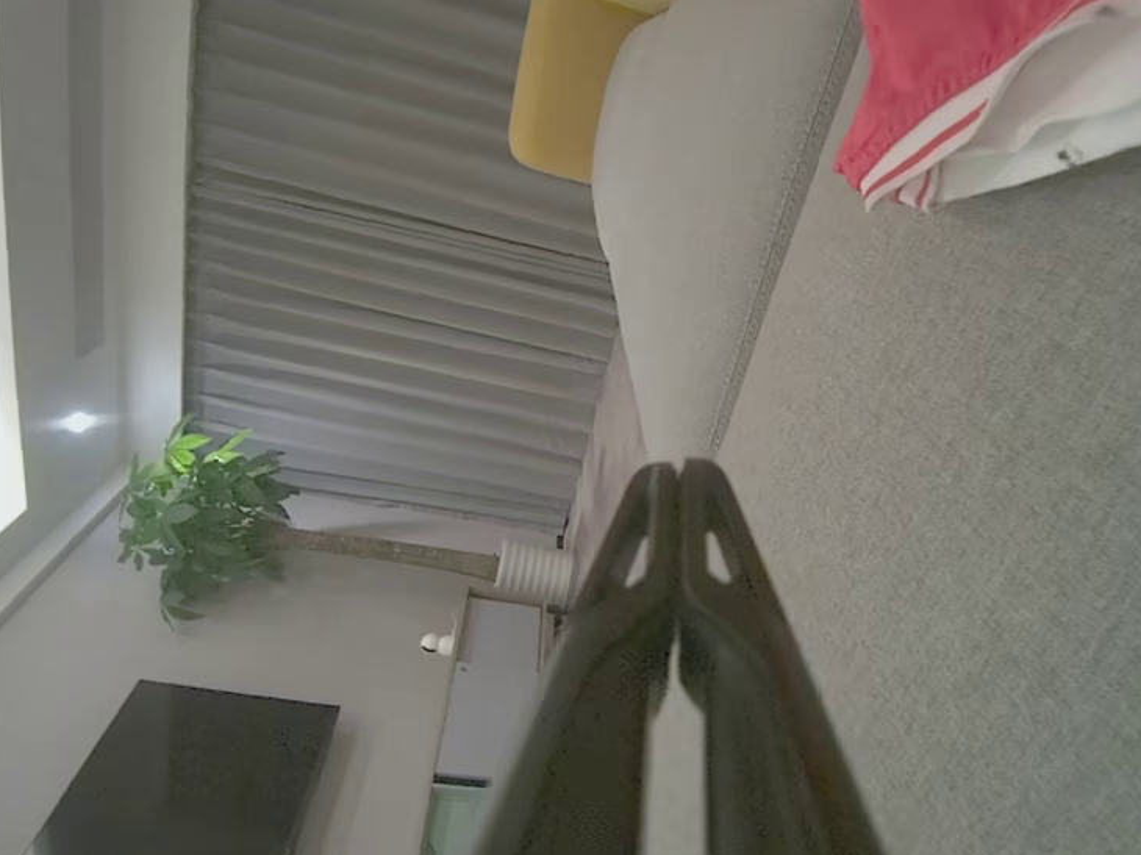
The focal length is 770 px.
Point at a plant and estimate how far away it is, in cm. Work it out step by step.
Pixel: (207, 497)
Opposite edges: (189, 619), (219, 445)
Size in pixels = sqrt((219 - 189)^2 + (619 - 445)^2) = 177 px
Actual size ≈ 75.1 cm
Distance = focal length * actual size / size in pixels = 770 * 75.1 / 177 = 326.7 cm
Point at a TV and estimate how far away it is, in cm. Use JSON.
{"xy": [172, 829], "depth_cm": 233.2}
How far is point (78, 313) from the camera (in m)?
3.30
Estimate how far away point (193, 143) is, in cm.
332.5
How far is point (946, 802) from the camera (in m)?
0.19
